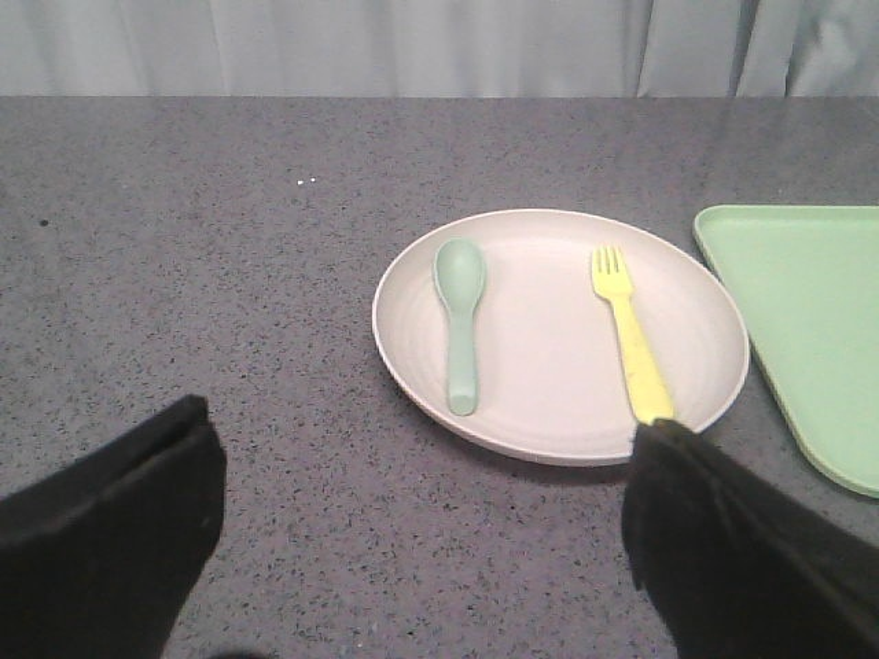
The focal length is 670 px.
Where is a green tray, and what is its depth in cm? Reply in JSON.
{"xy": [798, 267], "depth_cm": 49.1}
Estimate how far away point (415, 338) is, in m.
0.426
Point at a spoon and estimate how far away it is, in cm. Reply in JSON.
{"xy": [459, 264], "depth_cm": 46.4}
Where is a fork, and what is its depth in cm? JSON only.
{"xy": [611, 282], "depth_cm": 46.5}
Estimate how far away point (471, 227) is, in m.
0.488
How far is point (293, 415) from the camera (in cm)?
38.7
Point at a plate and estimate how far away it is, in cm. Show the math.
Location: (554, 404)
Edges: (374, 337), (746, 337)
Size in the image = 746 - 374 = 372 px
Physical size ≈ 21.8 cm
Depth = focal length * physical size / size in the image = 670 * 21.8 / 372 = 39.3 cm
